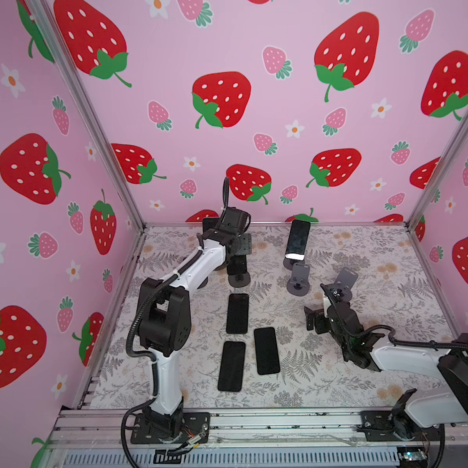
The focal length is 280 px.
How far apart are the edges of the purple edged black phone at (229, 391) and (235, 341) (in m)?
0.143
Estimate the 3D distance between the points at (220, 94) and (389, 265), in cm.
85.2
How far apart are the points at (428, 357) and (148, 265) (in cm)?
95.7
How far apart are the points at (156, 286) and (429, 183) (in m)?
1.082
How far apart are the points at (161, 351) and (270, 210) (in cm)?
77.8
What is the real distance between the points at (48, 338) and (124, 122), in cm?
68.7
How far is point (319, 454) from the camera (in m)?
0.719
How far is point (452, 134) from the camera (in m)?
0.959
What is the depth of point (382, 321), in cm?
95.1
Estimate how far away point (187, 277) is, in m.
0.566
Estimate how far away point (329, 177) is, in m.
1.105
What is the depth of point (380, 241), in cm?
118.0
